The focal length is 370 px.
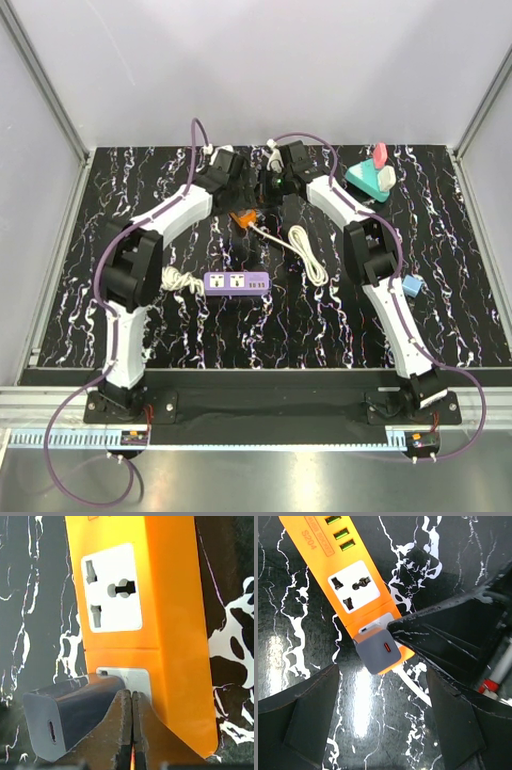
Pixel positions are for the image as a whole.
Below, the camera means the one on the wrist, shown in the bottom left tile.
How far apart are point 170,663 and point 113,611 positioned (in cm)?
3.3

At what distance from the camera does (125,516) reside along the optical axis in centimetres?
13.8

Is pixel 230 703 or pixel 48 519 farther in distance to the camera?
pixel 48 519

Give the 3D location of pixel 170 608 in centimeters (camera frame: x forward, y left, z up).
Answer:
(14.0, -1.7, 1.3)

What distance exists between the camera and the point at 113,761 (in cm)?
7.8

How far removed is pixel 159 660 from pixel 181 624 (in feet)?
0.056

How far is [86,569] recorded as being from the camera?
0.526ft

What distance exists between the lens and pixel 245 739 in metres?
0.153

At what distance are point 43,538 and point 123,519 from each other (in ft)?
0.376

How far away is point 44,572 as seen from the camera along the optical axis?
0.244m

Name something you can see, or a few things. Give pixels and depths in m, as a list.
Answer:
- plug (69,712): 0.137 m
- strip (134,562): 0.139 m

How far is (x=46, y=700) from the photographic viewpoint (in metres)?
0.140

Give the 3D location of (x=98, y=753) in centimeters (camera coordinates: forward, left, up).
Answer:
(8.2, 0.6, -2.5)

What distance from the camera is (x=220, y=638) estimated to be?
0.154 m

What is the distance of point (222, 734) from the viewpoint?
16.1 cm

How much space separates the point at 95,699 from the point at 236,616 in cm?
6.5

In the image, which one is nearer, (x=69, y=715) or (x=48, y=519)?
(x=69, y=715)

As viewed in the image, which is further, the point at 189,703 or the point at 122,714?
the point at 189,703
